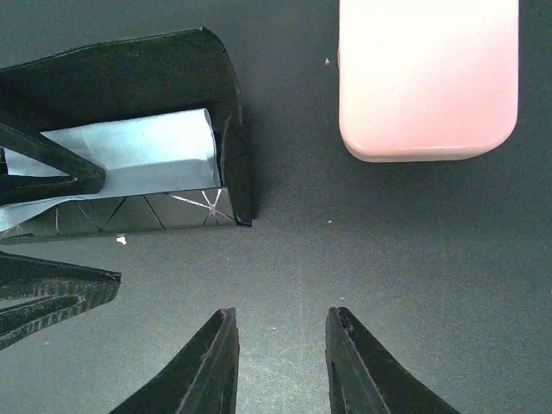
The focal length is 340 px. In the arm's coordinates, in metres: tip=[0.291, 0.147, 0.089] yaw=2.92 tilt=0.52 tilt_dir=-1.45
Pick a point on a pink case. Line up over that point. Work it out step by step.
Pink case: pixel (428, 66)
Where the gripper would land: (311, 277)
Error right in the image ≈ 0.051 m
Error up in the image ≈ 0.091 m
Image right, in the arm's axes = (cos(yaw), sin(yaw)) = (cos(2.92), sin(2.92)) = (-0.976, 0.220)
Image up, in the arm's axes = (-sin(yaw), cos(yaw)) = (-0.220, -0.976)
Move = error right · image right + error up · image up = 0.051 · (-0.976, 0.220) + 0.091 · (-0.220, -0.976) = (-0.070, -0.078) m
New position = tip + move = (0.291, 0.147) + (-0.070, -0.078) = (0.221, 0.069) m
Length of the move = √((-0.070)² + (-0.078)²) = 0.105 m
Lined up to begin with (within 0.02 m)? 0.105 ≥ 0.02, so no
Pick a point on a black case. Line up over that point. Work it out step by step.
Black case: pixel (125, 79)
Where the gripper would land: (311, 277)
Error right in the image ≈ -0.085 m
Error up in the image ≈ 0.098 m
Image right, in the arm's axes = (cos(yaw), sin(yaw)) = (cos(2.92), sin(2.92)) = (-0.976, 0.220)
Image up, in the arm's axes = (-sin(yaw), cos(yaw)) = (-0.220, -0.976)
Move = error right · image right + error up · image up = -0.085 · (-0.976, 0.220) + 0.098 · (-0.220, -0.976) = (0.061, -0.114) m
New position = tip + move = (0.291, 0.147) + (0.061, -0.114) = (0.352, 0.033) m
Length of the move = √(0.061² + (-0.114)²) = 0.129 m
Lined up to begin with (within 0.02 m)? 0.129 ≥ 0.02, so no
